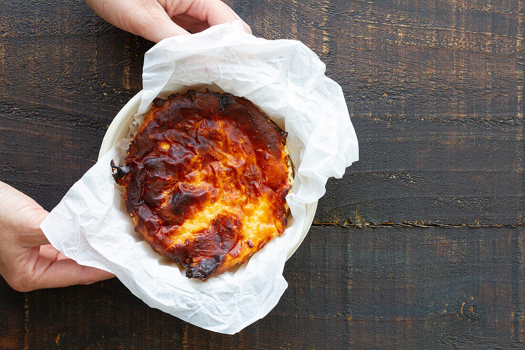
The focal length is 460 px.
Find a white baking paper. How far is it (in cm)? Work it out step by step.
Location: (306, 142)
Edges: (130, 289), (306, 47)
Size in the image = √((306 − 130)² + (289 − 47)²) = 299 px
True size ≈ 23.2 cm
Depth = focal length × true size / size in the image = 460 × 23.2 / 299 = 35.7 cm
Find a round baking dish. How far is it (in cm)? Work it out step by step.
Location: (123, 130)
Edges: (114, 121), (309, 228)
Size in the image = √((309 − 114)² + (228 − 121)²) = 222 px
True size ≈ 17.3 cm
Depth = focal length × true size / size in the image = 460 × 17.3 / 222 = 35.8 cm
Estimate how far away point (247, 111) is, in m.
0.369
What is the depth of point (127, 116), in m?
0.359
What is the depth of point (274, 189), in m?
0.370
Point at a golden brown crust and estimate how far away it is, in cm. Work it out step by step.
Location: (206, 180)
Edges: (197, 92), (215, 273)
Size in the image = √((215 − 197)² + (273 − 92)²) = 182 px
True size ≈ 14.4 cm
Depth = focal length × true size / size in the image = 460 × 14.4 / 182 = 36.4 cm
